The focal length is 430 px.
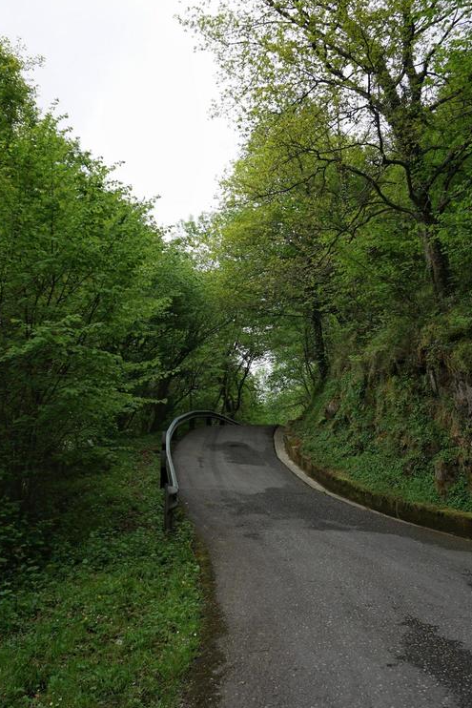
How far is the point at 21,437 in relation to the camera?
756 centimetres

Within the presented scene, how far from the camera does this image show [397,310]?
11.2m

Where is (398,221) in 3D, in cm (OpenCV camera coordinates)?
(416, -339, 1117)

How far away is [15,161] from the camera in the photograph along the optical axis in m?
7.63

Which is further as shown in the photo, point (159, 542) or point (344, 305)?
point (344, 305)

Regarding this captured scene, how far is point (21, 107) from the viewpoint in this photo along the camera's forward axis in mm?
10387

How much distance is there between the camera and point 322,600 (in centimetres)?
495

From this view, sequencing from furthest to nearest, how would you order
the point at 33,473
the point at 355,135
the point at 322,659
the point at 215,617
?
the point at 355,135 → the point at 33,473 → the point at 215,617 → the point at 322,659

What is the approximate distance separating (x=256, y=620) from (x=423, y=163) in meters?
9.47

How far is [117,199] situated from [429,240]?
22.3 feet

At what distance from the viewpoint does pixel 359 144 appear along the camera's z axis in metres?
9.11

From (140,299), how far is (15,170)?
3.45m

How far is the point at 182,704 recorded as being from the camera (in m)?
3.38

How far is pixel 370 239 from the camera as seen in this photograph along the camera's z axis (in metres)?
10.7

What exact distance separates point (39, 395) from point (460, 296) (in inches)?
347

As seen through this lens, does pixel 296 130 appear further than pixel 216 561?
Yes

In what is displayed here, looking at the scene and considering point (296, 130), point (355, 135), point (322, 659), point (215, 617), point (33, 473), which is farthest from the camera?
point (355, 135)

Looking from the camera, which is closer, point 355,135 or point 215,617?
point 215,617

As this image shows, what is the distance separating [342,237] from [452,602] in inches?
357

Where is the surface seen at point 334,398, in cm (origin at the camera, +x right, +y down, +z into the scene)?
(332, 150, 1473)

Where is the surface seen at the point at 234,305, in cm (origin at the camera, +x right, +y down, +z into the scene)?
(-10, -213, 1908)

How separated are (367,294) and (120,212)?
662 cm

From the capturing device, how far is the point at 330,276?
523 inches
